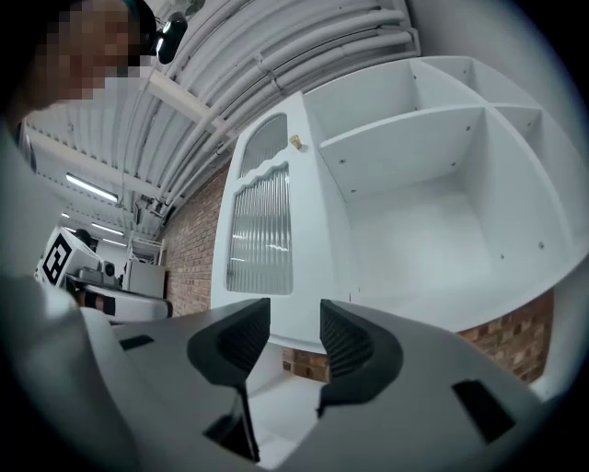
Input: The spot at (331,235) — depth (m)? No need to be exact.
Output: 0.18 m
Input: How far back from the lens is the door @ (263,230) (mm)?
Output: 254 mm
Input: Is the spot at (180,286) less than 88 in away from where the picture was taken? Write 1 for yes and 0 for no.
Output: 1
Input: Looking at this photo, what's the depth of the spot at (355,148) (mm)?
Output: 241 mm
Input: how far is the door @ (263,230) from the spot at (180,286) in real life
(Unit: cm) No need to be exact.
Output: 160 cm
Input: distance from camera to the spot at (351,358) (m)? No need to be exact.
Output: 0.06 m
